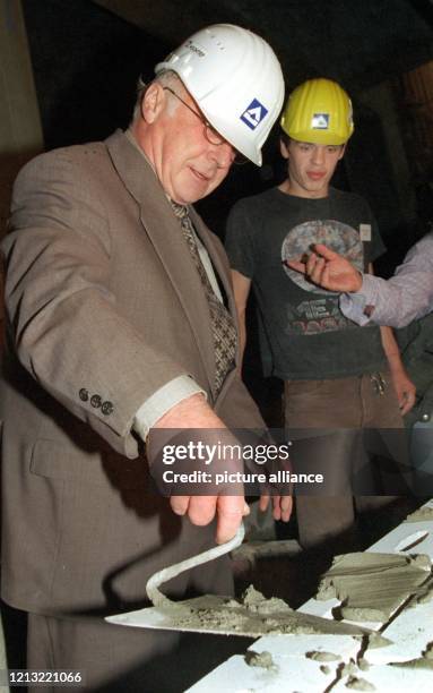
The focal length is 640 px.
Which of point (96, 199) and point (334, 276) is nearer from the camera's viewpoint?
point (96, 199)

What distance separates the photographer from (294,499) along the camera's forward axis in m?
3.11

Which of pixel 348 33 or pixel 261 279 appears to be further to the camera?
pixel 348 33

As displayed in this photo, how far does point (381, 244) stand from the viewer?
2697mm

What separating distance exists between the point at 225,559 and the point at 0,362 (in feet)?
2.56

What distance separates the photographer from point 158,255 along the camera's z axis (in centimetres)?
135

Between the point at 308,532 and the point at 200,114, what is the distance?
5.65 ft

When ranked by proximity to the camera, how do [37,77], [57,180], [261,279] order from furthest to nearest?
[37,77]
[261,279]
[57,180]

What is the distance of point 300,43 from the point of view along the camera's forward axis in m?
4.59

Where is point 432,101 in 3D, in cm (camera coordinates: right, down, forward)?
(177, -200, 526)

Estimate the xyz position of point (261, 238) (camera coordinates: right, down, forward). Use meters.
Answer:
(0.18, -0.42, 2.52)

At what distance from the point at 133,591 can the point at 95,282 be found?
686 millimetres

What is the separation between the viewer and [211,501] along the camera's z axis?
915mm

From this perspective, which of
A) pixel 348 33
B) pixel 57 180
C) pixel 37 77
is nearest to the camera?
pixel 57 180

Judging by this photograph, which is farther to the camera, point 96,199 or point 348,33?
point 348,33

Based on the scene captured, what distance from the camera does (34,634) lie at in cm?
140

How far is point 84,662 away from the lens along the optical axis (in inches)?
53.1

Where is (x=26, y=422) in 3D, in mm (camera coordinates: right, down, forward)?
(-387, 156, 1310)

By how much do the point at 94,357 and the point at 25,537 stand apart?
22.9 inches

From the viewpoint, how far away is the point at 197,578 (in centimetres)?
160

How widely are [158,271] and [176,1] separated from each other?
337cm

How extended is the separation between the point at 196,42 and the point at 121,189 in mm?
475

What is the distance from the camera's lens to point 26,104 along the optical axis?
2750mm
